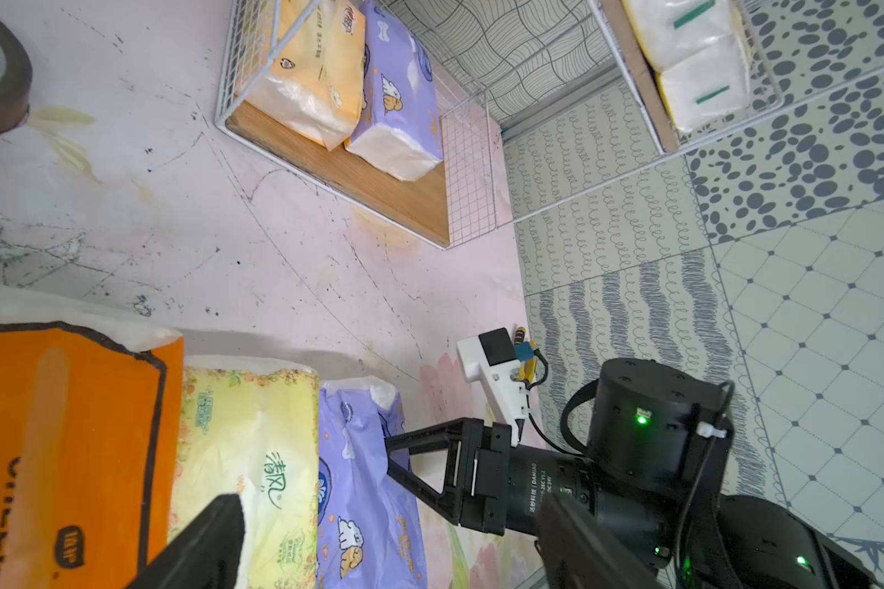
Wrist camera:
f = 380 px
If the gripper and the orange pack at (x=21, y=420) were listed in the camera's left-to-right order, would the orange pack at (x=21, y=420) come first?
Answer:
yes
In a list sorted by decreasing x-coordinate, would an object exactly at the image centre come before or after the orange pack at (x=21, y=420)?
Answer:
before
